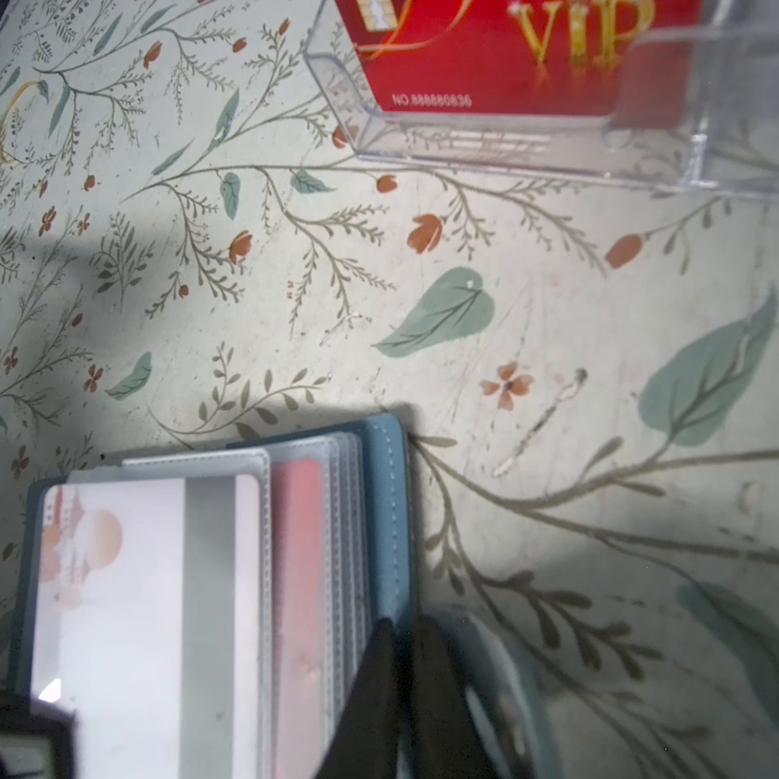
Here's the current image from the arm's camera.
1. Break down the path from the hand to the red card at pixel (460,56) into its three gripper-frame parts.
About 1.5 cm to the right, 10.7 cm up and 7.3 cm forward.
